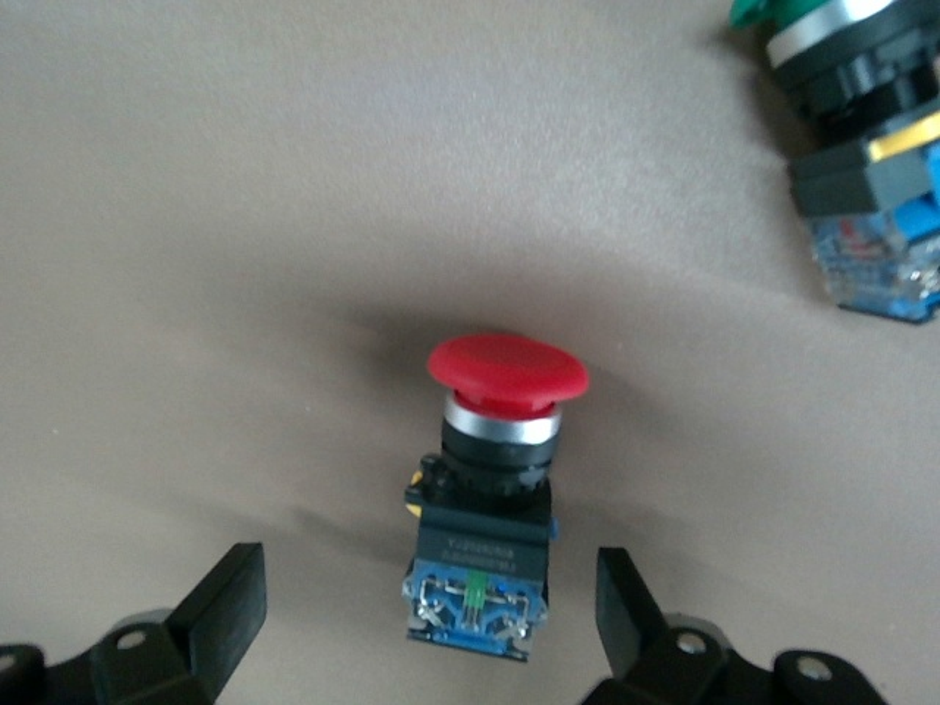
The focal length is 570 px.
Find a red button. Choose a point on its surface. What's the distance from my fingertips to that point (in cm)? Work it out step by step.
Where the fingertips would meet: at (436, 561), depth ≈ 16.4 cm
Red button: at (510, 378), depth ≈ 13.1 cm
Ahead = object depth - fingertip depth = 13.1 - 16.4 = -3.3 cm
Right of the fingertips ≈ 1.9 cm
Down from the fingertips ≈ -5.4 cm
Total distance = √(ahead² + right² + down²) = √((-3.3)² + 1.9² + (-5.4)²) = 6.6 cm
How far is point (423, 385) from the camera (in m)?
0.162
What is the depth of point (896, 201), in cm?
10.8
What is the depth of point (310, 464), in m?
0.171
